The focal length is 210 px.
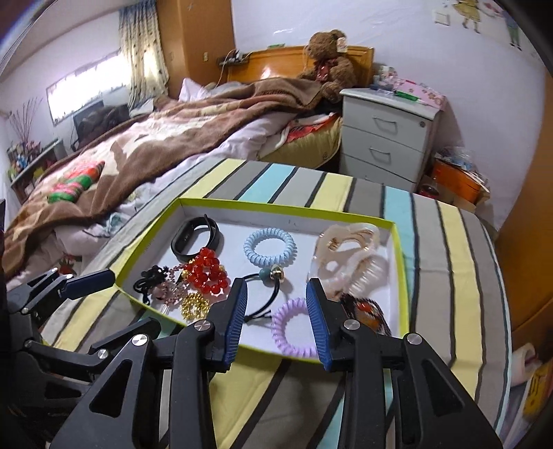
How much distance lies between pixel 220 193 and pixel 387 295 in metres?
0.28

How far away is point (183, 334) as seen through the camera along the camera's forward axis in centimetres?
6.9

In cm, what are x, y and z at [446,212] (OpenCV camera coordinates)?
(28.1, -3.2, 26.5)

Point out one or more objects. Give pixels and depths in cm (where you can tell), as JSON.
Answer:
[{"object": "gold bead bracelet", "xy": [195, 305]}, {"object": "shallow green-rimmed tray", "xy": [397, 262], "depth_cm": 18.1}, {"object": "red bead bracelet", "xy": [207, 272]}, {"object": "purple coil tie", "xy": [294, 327]}, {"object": "blue coil tie", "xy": [270, 246]}, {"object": "black band", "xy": [195, 237]}]

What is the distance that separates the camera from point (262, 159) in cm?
70.3

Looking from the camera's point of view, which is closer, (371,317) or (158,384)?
(158,384)

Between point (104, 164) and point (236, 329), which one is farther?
point (104, 164)

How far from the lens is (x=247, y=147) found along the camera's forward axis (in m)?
0.61

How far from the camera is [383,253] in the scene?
0.22 m

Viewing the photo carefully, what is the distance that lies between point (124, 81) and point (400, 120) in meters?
2.72

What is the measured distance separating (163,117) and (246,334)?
156.0 centimetres

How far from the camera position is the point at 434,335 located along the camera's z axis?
0.14 metres

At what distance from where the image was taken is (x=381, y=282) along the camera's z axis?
7.60 inches

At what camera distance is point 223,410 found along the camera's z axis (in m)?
0.12

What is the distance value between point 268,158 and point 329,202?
0.49m

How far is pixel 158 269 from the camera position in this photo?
0.20 meters

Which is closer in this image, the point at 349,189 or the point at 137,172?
the point at 349,189

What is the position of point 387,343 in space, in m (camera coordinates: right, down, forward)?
(0.045, 0.044, 0.068)
